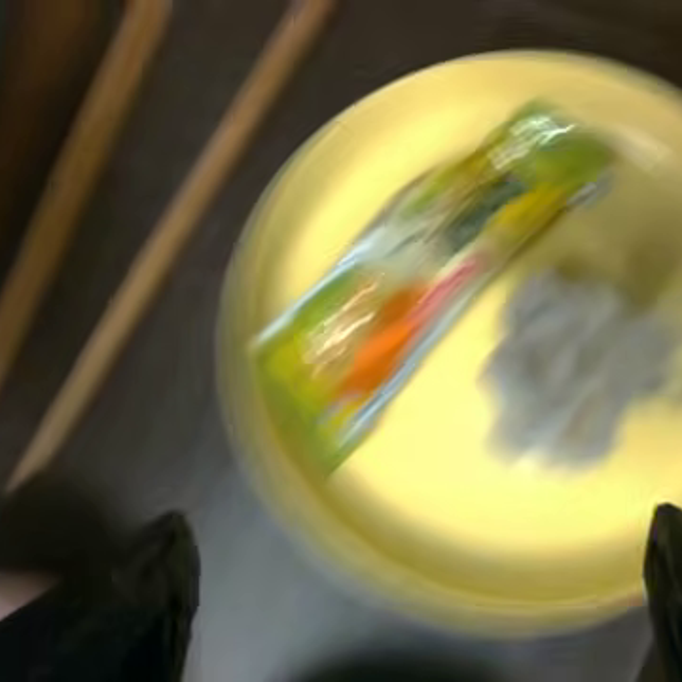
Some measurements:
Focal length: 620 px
Should the TCP slide left or right to align with the plate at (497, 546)?
Answer:
right
The plate is how far from the camera (cm)?
Answer:
20.7 cm
